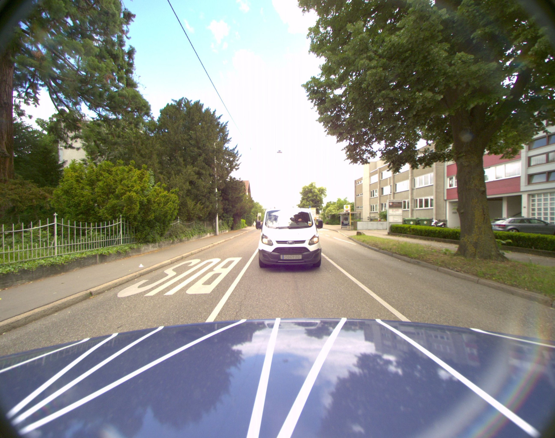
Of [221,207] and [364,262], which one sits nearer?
[364,262]

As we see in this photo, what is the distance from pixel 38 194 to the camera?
10.2m

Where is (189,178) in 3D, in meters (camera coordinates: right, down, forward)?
(-6.01, -2.86, 13.14)

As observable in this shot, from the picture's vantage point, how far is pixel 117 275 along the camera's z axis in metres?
5.86

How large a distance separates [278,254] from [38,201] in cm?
1332

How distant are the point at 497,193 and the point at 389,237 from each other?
13.9 meters

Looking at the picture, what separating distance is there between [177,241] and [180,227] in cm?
101

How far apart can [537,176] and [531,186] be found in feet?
4.71

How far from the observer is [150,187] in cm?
1003

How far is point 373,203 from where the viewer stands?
1719 inches

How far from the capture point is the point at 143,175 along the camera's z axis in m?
8.87

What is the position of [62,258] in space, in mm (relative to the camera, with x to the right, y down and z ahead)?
(-6253, 1078, 5644)

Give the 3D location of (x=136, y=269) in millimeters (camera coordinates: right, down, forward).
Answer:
(-4824, 1637, 6601)

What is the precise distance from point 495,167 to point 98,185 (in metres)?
31.8

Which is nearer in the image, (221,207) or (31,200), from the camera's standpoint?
(31,200)

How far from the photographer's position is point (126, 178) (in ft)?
26.9

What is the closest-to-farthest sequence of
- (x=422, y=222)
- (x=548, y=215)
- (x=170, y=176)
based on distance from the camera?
(x=170, y=176), (x=548, y=215), (x=422, y=222)

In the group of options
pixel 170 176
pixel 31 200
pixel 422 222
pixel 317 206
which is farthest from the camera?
pixel 317 206

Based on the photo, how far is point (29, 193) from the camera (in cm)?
1019

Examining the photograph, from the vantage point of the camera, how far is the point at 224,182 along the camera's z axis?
1886 centimetres

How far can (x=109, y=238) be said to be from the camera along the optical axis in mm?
7839

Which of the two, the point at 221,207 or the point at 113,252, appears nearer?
the point at 113,252

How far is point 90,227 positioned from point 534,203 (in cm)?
3108
